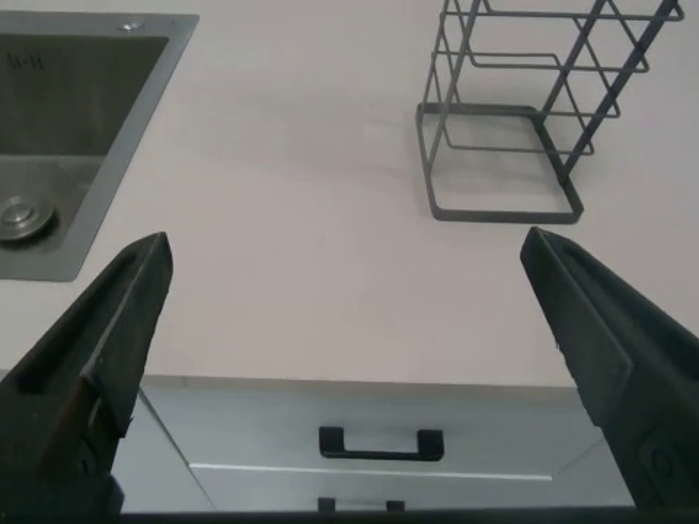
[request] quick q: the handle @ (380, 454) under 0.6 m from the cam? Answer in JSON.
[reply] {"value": true}
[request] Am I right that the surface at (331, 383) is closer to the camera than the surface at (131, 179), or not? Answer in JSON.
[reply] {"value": true}
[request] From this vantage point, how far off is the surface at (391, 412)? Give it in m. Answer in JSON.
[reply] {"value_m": 0.324}
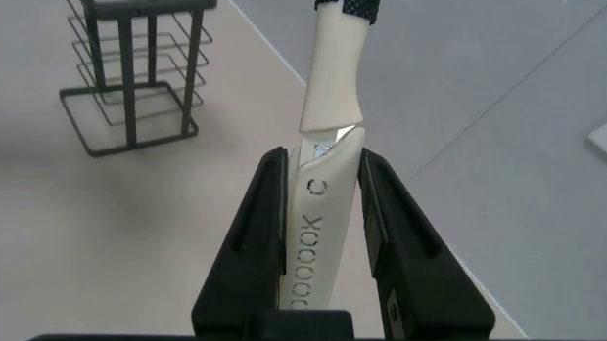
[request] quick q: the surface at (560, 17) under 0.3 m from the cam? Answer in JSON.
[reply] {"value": false}
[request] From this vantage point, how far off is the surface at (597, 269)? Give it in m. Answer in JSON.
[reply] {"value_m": 0.421}
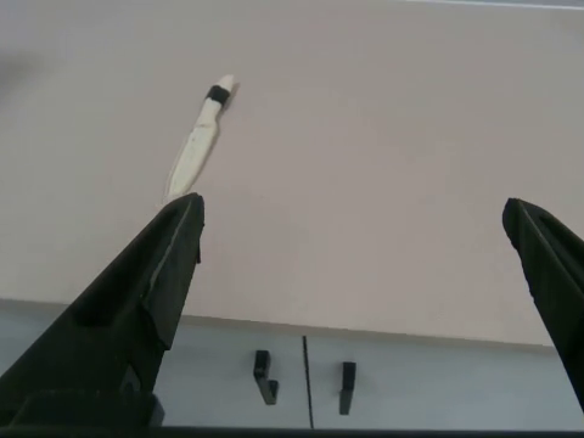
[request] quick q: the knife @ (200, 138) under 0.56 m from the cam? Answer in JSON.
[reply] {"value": true}
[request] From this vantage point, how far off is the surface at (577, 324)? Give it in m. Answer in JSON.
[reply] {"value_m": 0.081}
